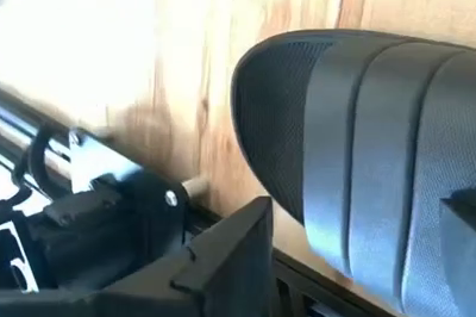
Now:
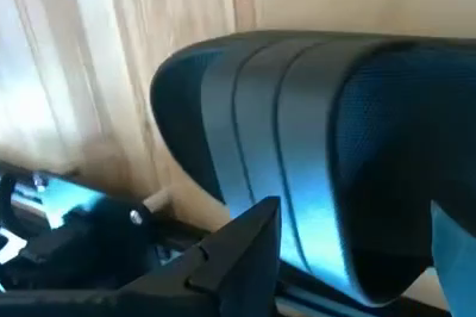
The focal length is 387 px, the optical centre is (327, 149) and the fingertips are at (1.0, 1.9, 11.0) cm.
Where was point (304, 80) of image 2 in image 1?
[466, 82]
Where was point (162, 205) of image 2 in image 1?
[200, 191]
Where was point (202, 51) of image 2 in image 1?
[307, 40]
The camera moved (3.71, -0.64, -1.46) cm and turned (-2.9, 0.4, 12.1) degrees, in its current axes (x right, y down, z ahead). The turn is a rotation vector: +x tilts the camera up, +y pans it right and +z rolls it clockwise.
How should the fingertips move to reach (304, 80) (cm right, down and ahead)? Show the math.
Same point in image 1: (466, 82)
Lens distortion: small
Corrected for the turn = (466, 82) rotated by (2.9, -0.4, -12.1) degrees = (445, 34)
Parallax in x = 445 - 304 = 141 px
Pixels from centre = 445 - 327 = 118 px
Depth = (focal length · move right - pixels from centre · move ahead) / parallax = (387 · 3.71 - 118 · (-1.46)) / 141 = (1435.77 - (-172.28)) / 141 = 1608.05 / 141 = 11.4 cm
Right of the camera = (x - centre x) · depth / focal length = (304 - 327) · 11.4 / 387 = -0.7 cm
Down from the camera = (y - centre y) · depth / focal length = (80 - 149) · 11.4 / 387 = -2.0 cm
From the fingertips = (right, down, depth) - fingertips = (-0.7, -2.0, 11.4) - (1.0, 1.9, 11.0) = (-1.7, -3.9, 0.4) cm
Between the fingers? no
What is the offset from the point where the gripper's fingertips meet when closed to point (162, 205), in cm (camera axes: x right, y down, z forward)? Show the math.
Same point in image 1: (200, 191)
Lens distortion: small
Corrected for the turn = (200, 191) rotated by (2.9, -0.4, -12.1) degrees = (207, 197)
Parallax in x = 207 - 162 = 45 px
Pixels from centre = 207 - 327 = -120 px
Depth = (focal length · move right - pixels from centre · move ahead) / parallax = (387 · 3.71 - (-120) · (-1.46)) / 45 = (1435.77 - 175.2) / 45 = 1260.57 / 45 = 28.0 cm
Right of the camera = (x - centre x) · depth / focal length = (162 - 327) · 28.0 / 387 = -11.9 cm
Down from the camera = (y - centre y) · depth / focal length = (205 - 149) · 28.0 / 387 = 4.1 cm
From the fingertips = (right, down, depth) - fingertips = (-11.9, 4.1, 28.0) - (1.0, 1.9, 11.0) = (-12.9, 2.2, 17.0) cm
Between the fingers? no
